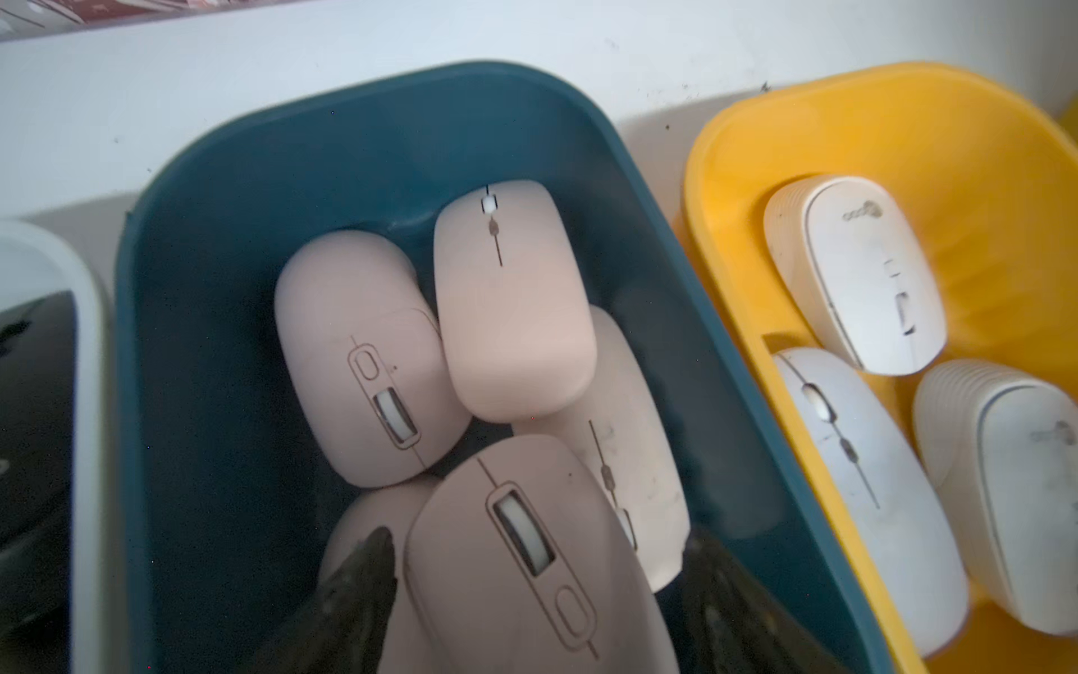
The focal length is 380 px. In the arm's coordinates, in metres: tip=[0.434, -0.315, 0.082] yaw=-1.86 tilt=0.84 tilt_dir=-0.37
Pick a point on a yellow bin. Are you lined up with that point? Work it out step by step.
Yellow bin: at (974, 162)
Where the gripper would land, going straight down: (536, 543)
Error right in the picture ~ 0.199 m
Error up in the picture ~ 0.137 m
Picture right, in the arm's axes = (cos(yaw), sin(yaw)) = (cos(-1.86), sin(-1.86)) = (-0.285, -0.958)
Picture up, in the arm's axes = (-sin(yaw), cos(yaw)) = (0.958, -0.285)
Move = error right * picture right + error up * picture up = 0.199 * (-0.285, -0.958) + 0.137 * (0.958, -0.285) = (0.075, -0.230) m
Goal = tip + move = (0.434, -0.315) + (0.075, -0.230) = (0.509, -0.545) m
Distance to move = sqrt(0.075**2 + (-0.230)**2) = 0.242 m
Lined up (within 0.02 m)? 0.242 >= 0.02, so no
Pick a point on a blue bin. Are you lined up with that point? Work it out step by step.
Blue bin: at (365, 155)
Where the gripper would land, going straight down: (536, 543)
Error right in the picture ~ -0.064 m
Error up in the picture ~ 0.124 m
Picture right, in the arm's axes = (cos(yaw), sin(yaw)) = (cos(-1.86), sin(-1.86)) = (-0.285, -0.958)
Picture up, in the arm's axes = (-sin(yaw), cos(yaw)) = (0.958, -0.285)
Move = error right * picture right + error up * picture up = -0.064 * (-0.285, -0.958) + 0.124 * (0.958, -0.285) = (0.137, 0.026) m
Goal = tip + move = (0.434, -0.315) + (0.137, 0.026) = (0.571, -0.289) m
Distance to move = sqrt(0.137**2 + 0.026**2) = 0.139 m
Lined up (within 0.02 m)? 0.139 >= 0.02, so no
